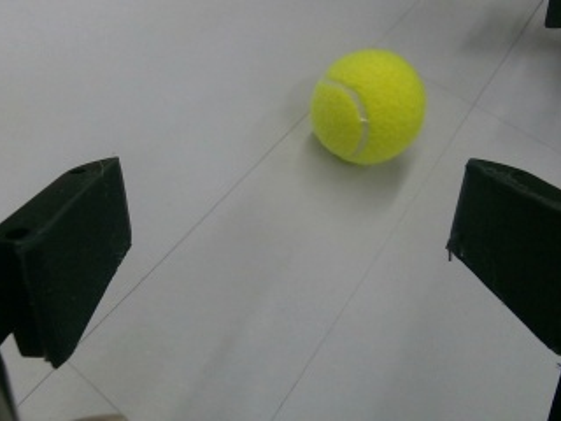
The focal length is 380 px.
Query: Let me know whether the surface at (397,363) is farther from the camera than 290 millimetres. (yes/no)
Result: No
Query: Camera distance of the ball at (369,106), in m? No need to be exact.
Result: Approx. 0.20 metres
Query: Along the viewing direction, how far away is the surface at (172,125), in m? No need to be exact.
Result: Approx. 0.24 metres
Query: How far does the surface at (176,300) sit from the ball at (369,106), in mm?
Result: Approx. 142 millimetres
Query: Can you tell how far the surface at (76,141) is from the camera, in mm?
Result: Approx. 227 millimetres
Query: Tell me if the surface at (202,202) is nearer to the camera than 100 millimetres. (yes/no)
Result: No
